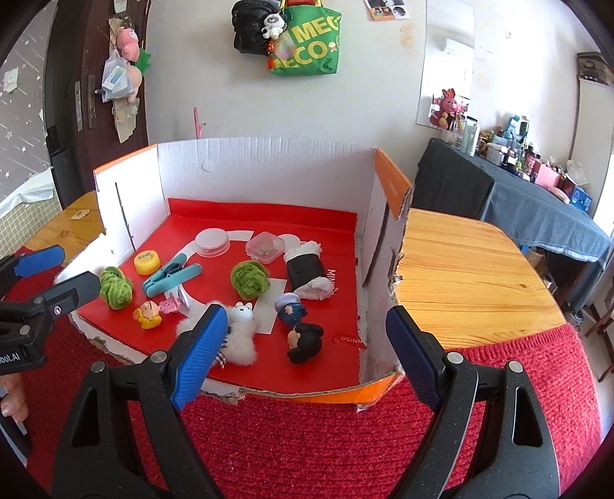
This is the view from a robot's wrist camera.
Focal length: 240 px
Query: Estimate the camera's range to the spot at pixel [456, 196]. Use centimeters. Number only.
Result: 75.1
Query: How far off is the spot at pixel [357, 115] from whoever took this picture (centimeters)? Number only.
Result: 107.9
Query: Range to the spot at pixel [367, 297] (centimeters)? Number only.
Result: 20.1
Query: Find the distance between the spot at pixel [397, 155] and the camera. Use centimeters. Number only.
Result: 116.3
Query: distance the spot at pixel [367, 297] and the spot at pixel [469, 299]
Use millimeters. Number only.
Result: 123
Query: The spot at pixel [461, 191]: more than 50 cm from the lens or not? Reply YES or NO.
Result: YES
